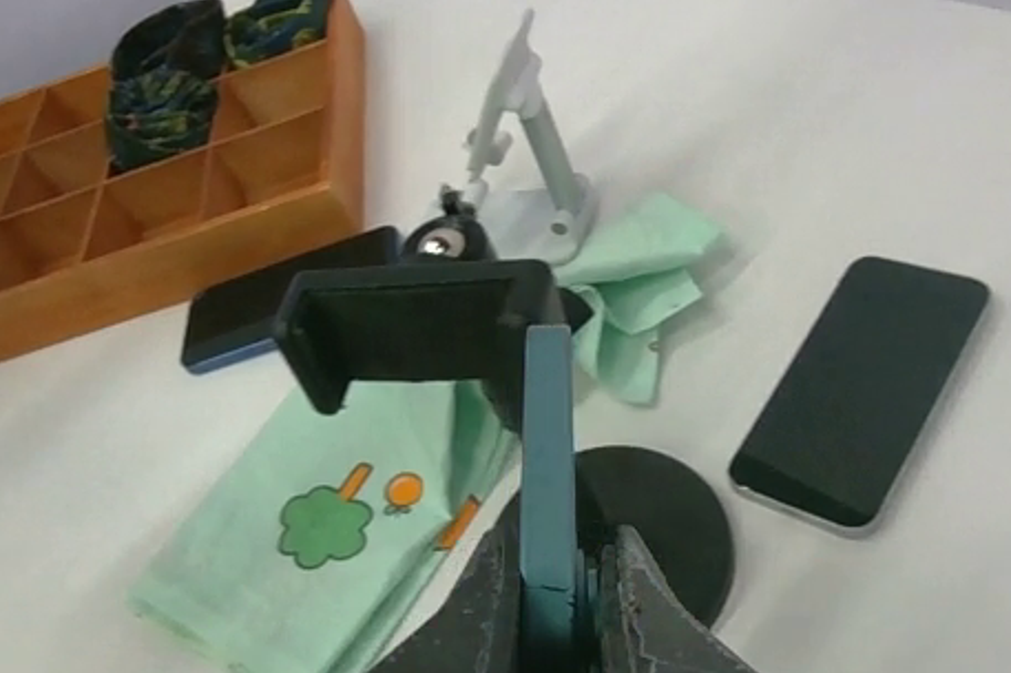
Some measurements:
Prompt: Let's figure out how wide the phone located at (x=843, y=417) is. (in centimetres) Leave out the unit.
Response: 6.7

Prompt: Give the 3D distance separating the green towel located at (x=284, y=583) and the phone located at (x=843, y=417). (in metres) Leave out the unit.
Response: 0.274

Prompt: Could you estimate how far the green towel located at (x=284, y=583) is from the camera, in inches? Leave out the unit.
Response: 18.1

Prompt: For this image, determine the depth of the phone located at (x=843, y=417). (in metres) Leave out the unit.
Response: 0.429

